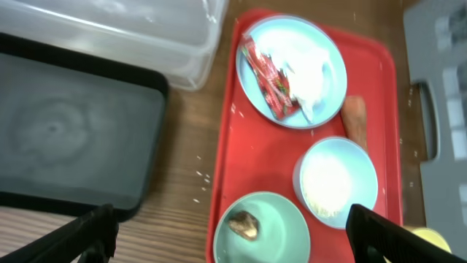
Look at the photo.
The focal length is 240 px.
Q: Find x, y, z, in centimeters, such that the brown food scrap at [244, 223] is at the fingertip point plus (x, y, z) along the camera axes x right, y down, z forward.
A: (1.3, 7.8, 19.3)
